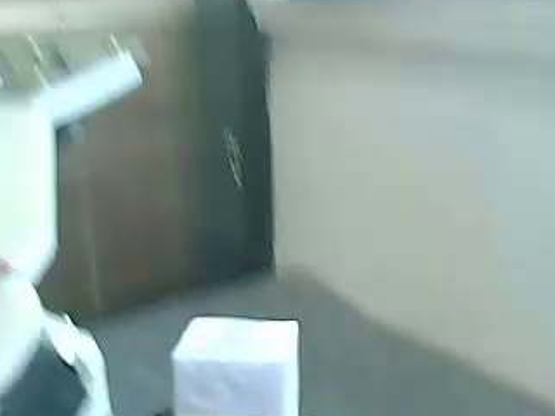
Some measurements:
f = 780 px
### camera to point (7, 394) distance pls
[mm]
About 148 mm from the camera.

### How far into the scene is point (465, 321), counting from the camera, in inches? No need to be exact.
Maybe 25 in.

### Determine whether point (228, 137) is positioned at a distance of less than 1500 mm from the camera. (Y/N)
Y

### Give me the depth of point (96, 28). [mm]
It's about 704 mm away.

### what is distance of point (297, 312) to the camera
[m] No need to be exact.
I'd say 0.74 m.

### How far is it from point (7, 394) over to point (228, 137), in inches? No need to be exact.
Straight line: 26 in.

